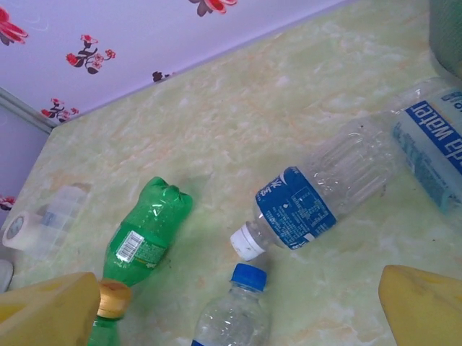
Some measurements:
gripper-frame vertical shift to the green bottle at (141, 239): Down: 12 centimetres.
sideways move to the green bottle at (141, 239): Left: 10 centimetres.
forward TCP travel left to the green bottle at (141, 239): 18 centimetres.
